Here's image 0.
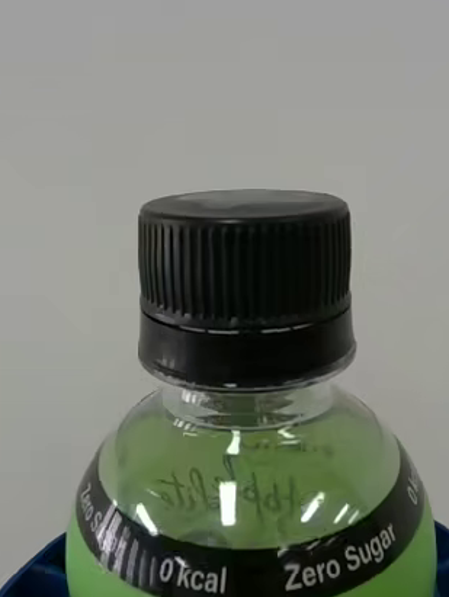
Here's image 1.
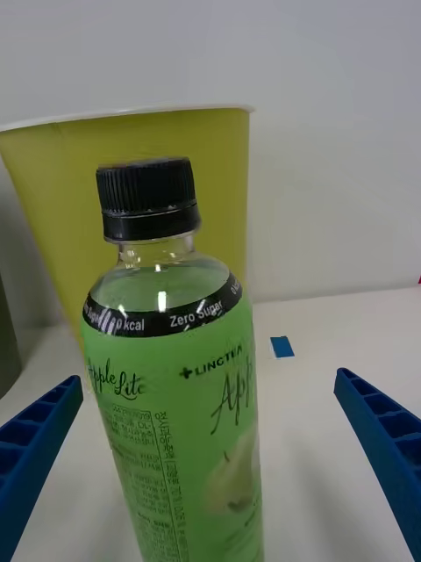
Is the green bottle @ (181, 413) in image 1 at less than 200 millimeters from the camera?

Yes.

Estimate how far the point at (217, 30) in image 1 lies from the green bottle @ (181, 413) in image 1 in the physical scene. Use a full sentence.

A straight line from the green bottle @ (181, 413) in image 1 to the point at (217, 30) in image 1 would be 366 millimeters long.

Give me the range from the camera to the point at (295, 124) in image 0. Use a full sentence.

The point at (295, 124) in image 0 is at a depth of 294 millimeters.

